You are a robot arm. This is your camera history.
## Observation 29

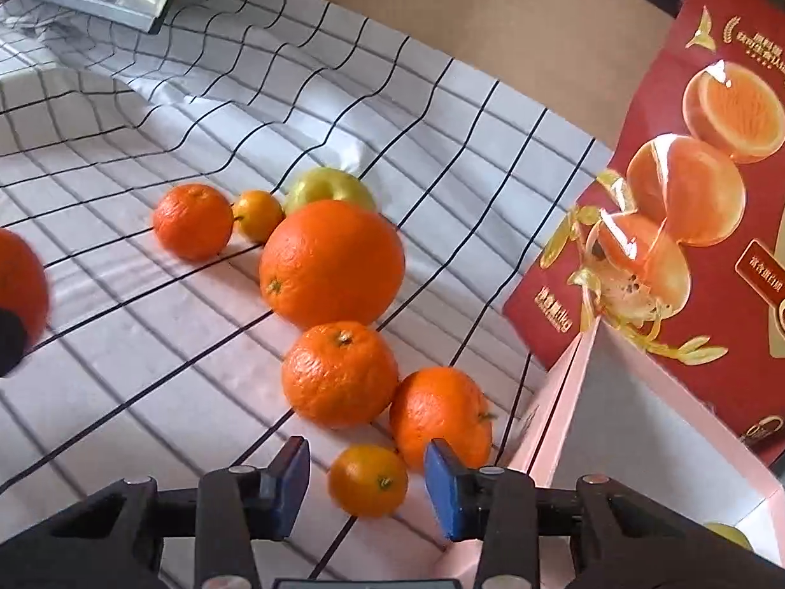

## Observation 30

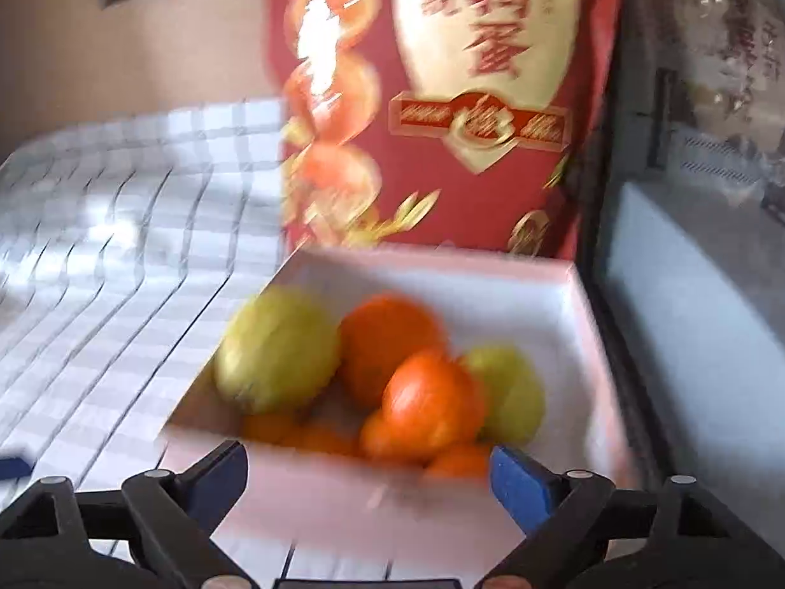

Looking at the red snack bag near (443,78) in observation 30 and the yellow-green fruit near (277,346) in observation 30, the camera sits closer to the yellow-green fruit.
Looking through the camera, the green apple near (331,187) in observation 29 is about 27.6 cm away.
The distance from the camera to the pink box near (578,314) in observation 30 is 26.7 cm.
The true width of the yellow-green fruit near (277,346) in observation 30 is 5.5 cm.
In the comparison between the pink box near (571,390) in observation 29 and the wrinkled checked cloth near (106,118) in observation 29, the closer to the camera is the pink box.
